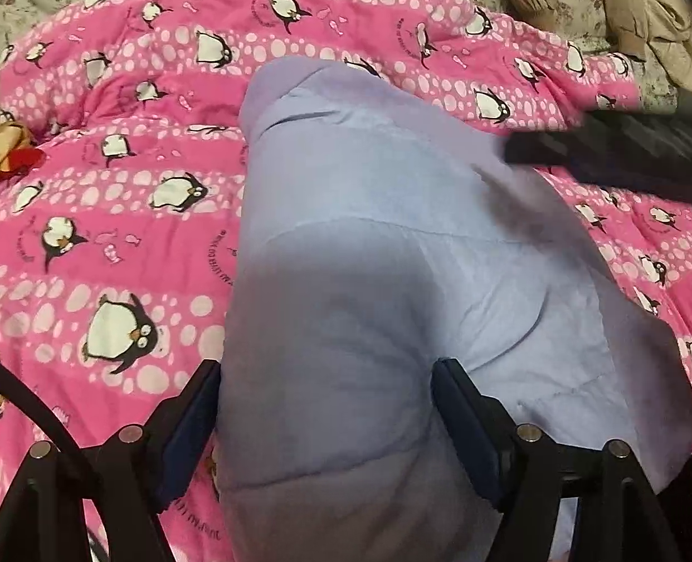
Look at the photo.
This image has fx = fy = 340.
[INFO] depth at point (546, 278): 14.1cm.
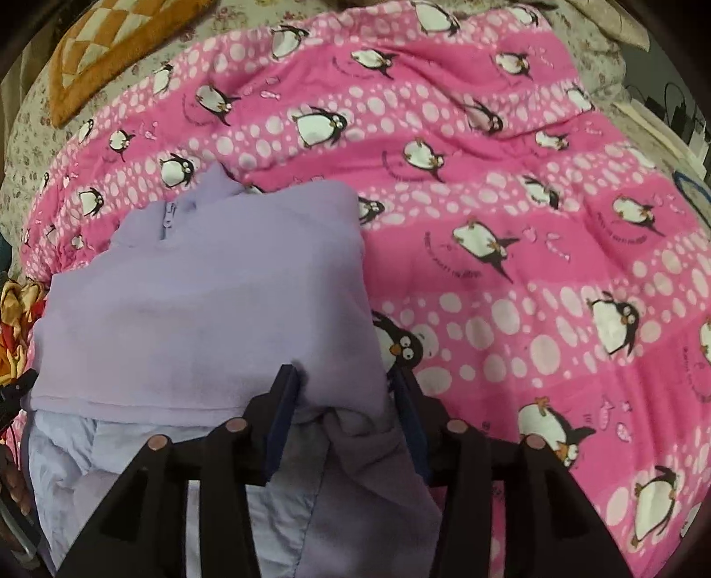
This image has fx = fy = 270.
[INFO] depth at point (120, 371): 12.6cm.
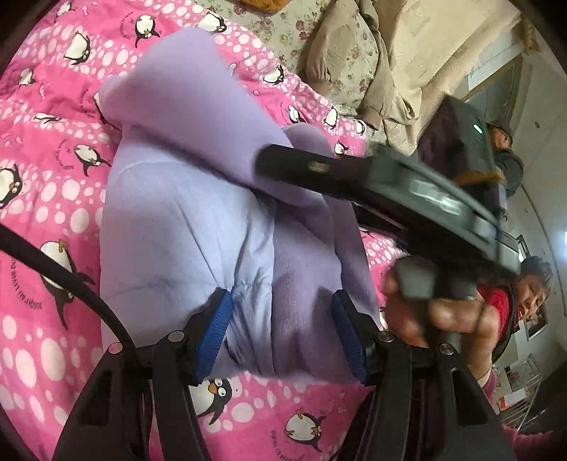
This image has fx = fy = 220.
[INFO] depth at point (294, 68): 36.7cm.
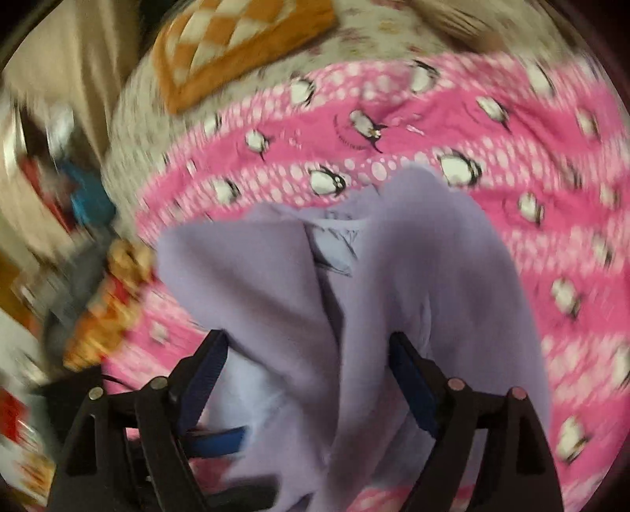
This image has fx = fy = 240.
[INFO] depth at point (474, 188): 22.3cm.
